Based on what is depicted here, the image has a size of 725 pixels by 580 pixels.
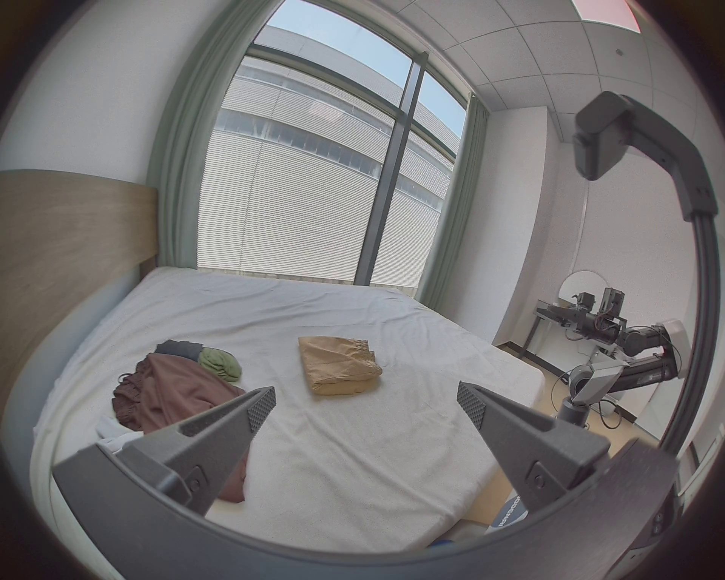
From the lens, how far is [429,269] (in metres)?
2.027

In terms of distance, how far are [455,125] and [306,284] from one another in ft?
8.394

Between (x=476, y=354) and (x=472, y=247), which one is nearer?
(x=476, y=354)

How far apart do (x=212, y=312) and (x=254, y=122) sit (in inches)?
51.04

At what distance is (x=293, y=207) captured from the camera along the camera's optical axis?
134.7 cm

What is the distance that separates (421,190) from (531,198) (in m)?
1.181

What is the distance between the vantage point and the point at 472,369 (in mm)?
777

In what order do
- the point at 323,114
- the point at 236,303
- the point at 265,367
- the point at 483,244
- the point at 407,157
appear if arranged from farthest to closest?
the point at 483,244 > the point at 407,157 > the point at 323,114 > the point at 236,303 > the point at 265,367

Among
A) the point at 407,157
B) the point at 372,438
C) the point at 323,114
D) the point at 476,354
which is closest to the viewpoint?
the point at 372,438

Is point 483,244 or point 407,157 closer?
point 407,157

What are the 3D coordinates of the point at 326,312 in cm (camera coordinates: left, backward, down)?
(18.7, -100.7, 11.2)

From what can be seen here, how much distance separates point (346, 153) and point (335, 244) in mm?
778

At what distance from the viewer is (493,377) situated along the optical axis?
2.441ft

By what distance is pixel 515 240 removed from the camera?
65.66 inches

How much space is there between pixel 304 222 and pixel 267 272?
18.91 inches

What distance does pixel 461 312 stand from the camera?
210.7 centimetres

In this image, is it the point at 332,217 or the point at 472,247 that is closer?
the point at 332,217

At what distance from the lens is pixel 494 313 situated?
5.965ft

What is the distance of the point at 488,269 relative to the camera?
1893 mm

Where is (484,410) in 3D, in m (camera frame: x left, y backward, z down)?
(-0.049, -0.063, 0.048)

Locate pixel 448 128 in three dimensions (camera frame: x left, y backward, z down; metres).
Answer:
(-1.014, -1.789, -1.912)

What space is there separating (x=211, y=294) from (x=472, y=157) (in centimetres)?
275.5

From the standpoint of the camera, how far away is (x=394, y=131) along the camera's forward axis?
1515 mm
